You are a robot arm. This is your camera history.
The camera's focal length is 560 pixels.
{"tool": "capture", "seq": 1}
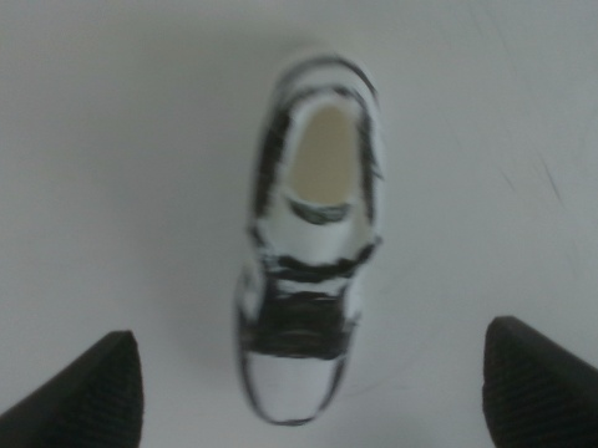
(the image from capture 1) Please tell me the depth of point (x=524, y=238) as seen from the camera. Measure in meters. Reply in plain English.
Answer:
Its depth is about 0.255 m.
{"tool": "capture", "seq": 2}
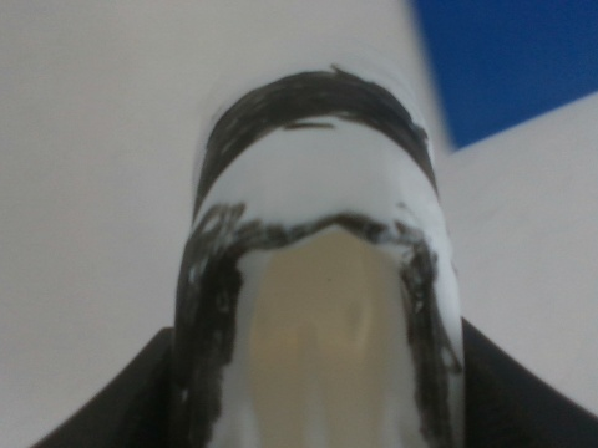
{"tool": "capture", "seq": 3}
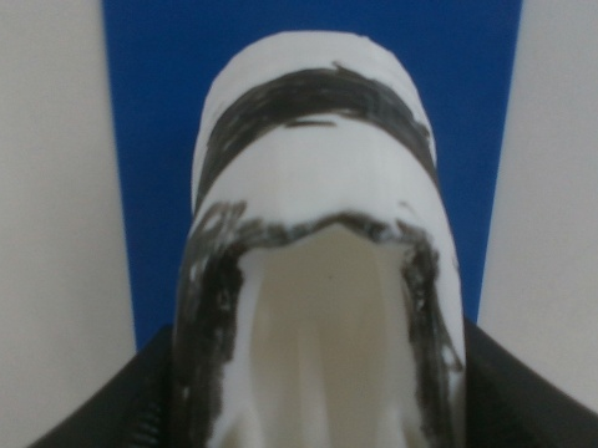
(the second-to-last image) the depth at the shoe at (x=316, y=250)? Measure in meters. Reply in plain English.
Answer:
The shoe at (x=316, y=250) sits about 0.090 m away.
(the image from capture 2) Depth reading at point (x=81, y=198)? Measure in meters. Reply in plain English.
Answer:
About 0.193 m from the camera.
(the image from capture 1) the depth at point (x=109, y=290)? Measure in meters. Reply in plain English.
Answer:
It's roughly 0.263 m from the lens.
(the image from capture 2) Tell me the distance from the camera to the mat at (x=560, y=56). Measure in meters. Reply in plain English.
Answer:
I'd say 0.182 m.
